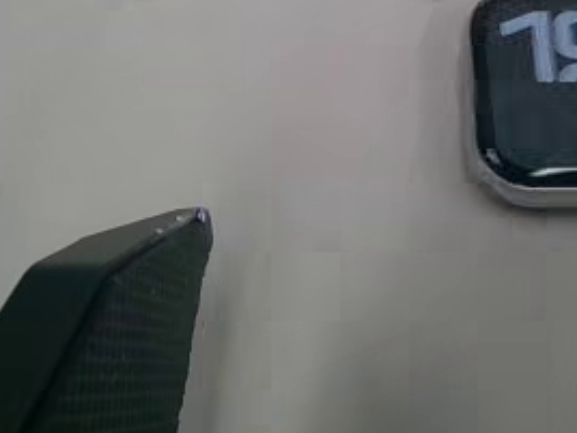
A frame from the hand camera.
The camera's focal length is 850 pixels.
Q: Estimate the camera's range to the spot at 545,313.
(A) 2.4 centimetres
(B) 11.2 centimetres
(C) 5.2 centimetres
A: B
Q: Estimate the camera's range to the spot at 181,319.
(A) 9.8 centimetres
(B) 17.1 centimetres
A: A
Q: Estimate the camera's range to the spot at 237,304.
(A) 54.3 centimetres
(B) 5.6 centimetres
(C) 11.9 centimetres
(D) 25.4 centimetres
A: C
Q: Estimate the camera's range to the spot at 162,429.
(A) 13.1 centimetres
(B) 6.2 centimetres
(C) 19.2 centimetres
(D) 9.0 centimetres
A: D
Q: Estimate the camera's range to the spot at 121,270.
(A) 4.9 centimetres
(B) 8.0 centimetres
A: B
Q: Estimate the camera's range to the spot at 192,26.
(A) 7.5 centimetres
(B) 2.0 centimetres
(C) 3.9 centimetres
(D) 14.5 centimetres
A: D
